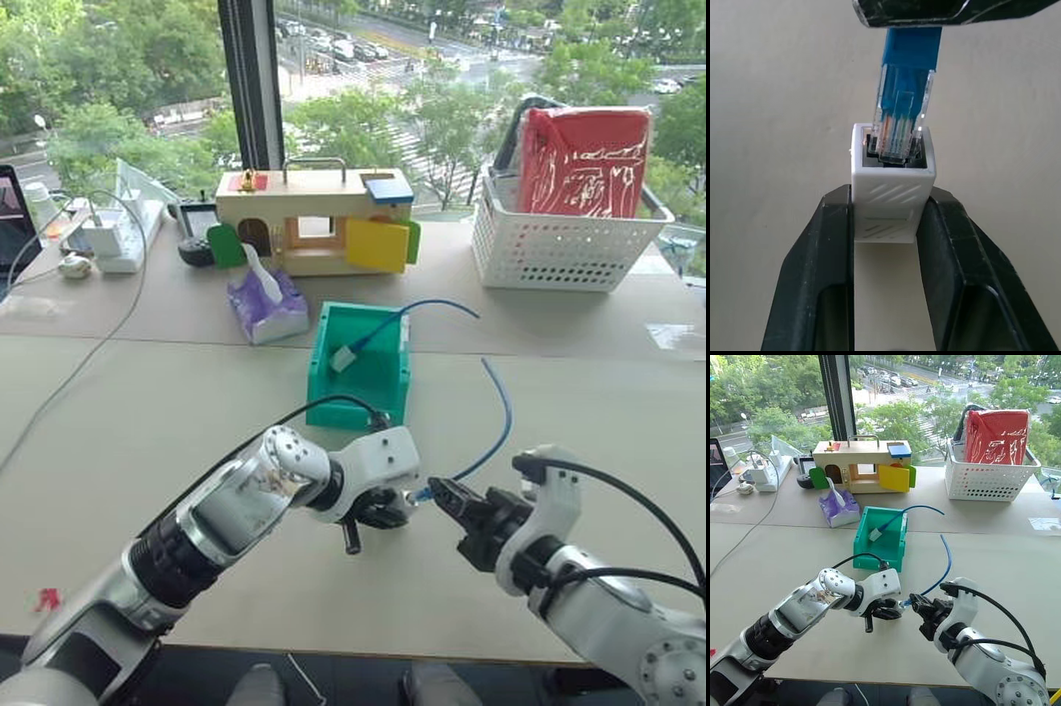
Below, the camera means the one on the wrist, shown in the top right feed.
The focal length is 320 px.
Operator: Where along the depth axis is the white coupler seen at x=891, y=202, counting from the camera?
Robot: 9 cm
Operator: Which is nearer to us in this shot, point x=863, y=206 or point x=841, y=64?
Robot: point x=863, y=206
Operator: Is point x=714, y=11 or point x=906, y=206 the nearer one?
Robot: point x=906, y=206
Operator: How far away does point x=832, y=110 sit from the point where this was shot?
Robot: 11 cm
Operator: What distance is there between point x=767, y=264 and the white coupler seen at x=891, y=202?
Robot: 4 cm
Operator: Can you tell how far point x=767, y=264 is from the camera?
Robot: 9 cm
